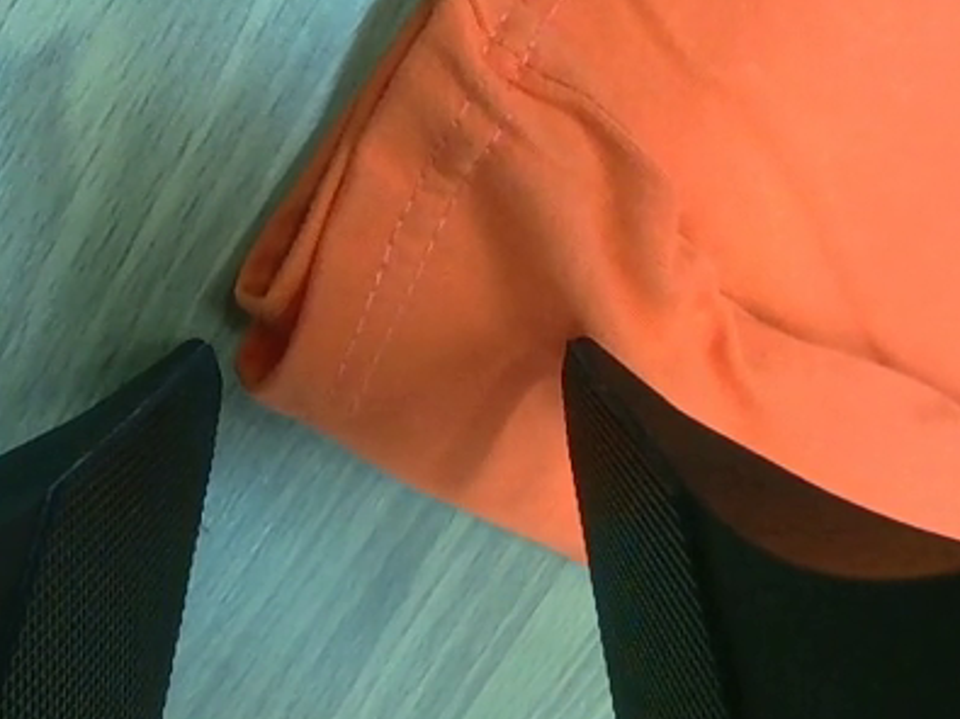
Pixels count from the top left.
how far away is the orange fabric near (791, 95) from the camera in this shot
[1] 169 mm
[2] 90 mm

1

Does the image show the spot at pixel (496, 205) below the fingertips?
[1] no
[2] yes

1

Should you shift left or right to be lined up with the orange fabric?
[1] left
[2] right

2

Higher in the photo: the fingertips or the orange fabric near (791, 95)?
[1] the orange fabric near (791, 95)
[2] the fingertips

1

